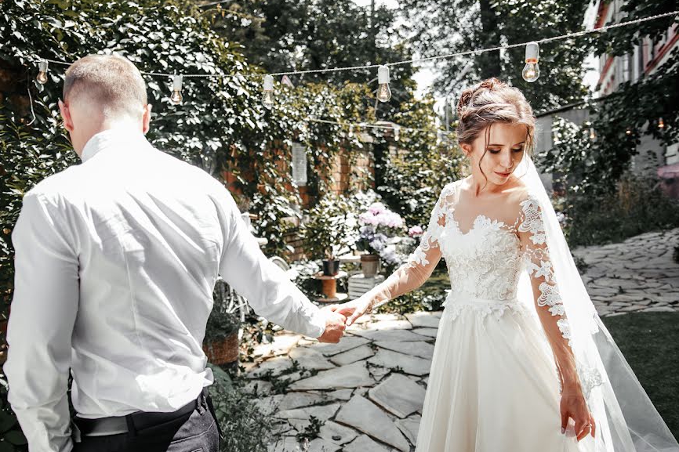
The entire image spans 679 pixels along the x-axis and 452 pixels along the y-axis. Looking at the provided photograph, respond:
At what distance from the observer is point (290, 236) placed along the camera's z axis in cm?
746

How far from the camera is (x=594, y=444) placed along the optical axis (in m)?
1.76

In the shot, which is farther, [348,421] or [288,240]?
[288,240]

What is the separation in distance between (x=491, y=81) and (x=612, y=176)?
687 cm

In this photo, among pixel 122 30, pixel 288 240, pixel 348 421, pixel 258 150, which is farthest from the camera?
pixel 288 240

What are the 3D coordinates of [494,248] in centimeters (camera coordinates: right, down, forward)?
(62, 9, 197)

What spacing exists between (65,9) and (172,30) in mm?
1113

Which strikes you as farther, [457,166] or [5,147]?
[457,166]

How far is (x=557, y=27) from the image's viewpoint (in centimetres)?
838

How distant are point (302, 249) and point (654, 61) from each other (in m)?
11.9

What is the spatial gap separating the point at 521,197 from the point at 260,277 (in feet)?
3.53

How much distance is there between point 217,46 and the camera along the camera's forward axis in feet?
17.6

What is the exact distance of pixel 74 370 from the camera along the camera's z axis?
1.30 m

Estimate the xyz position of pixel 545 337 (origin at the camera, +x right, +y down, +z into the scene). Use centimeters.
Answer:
(82, 44, 195)

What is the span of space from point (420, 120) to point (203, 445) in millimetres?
9662

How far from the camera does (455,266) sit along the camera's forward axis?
215cm

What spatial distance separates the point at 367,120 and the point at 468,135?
7.76m

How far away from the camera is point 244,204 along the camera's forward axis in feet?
19.8

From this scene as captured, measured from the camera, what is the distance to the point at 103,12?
4408mm

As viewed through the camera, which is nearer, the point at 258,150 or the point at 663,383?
the point at 663,383

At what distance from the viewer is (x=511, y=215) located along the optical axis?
6.41 ft

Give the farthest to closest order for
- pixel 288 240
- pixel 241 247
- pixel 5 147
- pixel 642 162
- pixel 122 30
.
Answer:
pixel 642 162, pixel 288 240, pixel 122 30, pixel 5 147, pixel 241 247

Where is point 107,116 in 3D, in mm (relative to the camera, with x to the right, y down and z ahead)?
(-655, -309, 1378)
